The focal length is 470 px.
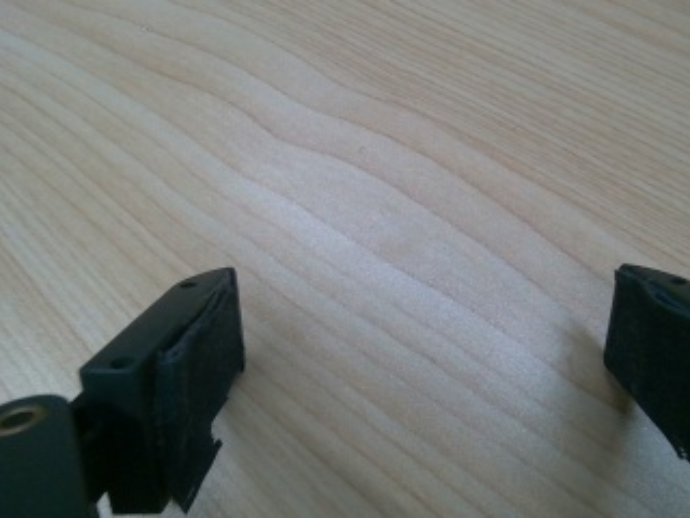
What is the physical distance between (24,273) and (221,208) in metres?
0.048

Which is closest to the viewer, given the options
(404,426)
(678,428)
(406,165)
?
(678,428)

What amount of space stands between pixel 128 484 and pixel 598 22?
18.2 centimetres

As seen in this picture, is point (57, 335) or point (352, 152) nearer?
point (57, 335)

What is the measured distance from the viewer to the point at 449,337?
0.103 metres

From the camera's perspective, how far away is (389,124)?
0.135 m

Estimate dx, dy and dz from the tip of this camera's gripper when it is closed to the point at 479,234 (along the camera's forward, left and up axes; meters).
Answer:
(0.004, -0.016, 0.013)

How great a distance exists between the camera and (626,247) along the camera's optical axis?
0.110 m

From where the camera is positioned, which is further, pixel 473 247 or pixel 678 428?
pixel 473 247

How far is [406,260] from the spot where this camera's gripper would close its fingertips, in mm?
7

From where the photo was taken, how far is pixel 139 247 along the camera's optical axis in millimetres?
120

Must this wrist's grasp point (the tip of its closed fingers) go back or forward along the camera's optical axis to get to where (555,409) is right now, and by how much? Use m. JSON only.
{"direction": "back", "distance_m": 0.017}

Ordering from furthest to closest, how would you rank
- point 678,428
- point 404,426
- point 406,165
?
point 406,165 → point 404,426 → point 678,428

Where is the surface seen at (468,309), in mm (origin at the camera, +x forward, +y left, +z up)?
(106, -29, -12)

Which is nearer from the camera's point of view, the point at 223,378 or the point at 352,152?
the point at 223,378

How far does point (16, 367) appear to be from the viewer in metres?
0.107

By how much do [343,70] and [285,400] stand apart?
101mm

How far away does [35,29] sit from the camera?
0.165 meters

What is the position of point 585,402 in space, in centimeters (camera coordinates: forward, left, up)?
(9.4, -5.0, -3.0)

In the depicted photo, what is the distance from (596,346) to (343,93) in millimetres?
99

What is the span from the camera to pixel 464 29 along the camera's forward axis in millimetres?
154

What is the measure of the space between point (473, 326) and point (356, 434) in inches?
1.36

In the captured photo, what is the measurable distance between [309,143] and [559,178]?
69 mm

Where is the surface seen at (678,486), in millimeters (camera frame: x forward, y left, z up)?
(85, -65, -44)

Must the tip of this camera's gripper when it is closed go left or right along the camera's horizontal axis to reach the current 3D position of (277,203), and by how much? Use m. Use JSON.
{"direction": "left", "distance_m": 0.035}

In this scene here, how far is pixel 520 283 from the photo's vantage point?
0.108 meters

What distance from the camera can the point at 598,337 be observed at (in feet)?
0.329
